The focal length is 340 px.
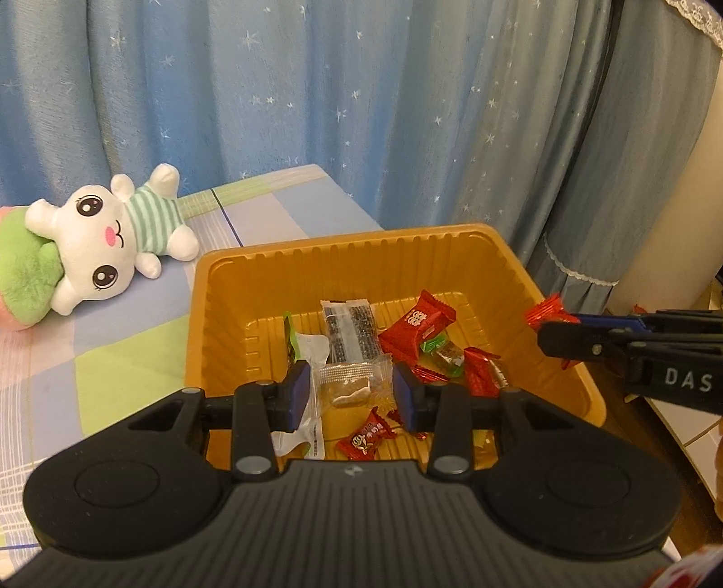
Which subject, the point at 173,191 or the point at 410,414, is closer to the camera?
the point at 410,414

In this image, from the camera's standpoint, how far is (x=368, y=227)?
420 mm

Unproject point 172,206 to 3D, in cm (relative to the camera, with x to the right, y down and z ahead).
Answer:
(-20.7, -9.2, 34.2)

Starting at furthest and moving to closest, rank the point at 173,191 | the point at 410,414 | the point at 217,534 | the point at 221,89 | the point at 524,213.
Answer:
the point at 524,213 > the point at 221,89 > the point at 173,191 > the point at 410,414 > the point at 217,534

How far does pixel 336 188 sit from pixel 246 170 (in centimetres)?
17.8

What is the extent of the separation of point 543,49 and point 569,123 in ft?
0.86

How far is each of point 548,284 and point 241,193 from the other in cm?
109.6

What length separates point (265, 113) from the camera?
0.48 metres

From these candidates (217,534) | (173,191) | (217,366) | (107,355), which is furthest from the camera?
(173,191)

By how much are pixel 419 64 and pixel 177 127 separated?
0.48 m

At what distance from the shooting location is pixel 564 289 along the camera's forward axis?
1.04m

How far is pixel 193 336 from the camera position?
0.688 feet

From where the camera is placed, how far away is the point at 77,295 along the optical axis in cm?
27.0

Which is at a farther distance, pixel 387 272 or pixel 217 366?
pixel 387 272

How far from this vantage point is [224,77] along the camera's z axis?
419 millimetres

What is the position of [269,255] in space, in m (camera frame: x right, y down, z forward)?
(-0.069, -0.026, 0.272)

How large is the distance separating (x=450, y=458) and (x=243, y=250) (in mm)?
246

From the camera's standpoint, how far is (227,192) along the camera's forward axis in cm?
46.7

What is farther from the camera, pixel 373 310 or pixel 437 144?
pixel 437 144

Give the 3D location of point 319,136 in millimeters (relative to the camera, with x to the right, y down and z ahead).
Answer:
(-69, -308, 643)

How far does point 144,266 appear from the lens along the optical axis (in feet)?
1.06

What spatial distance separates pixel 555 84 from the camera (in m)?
0.72

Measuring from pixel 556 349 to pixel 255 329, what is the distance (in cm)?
24.2
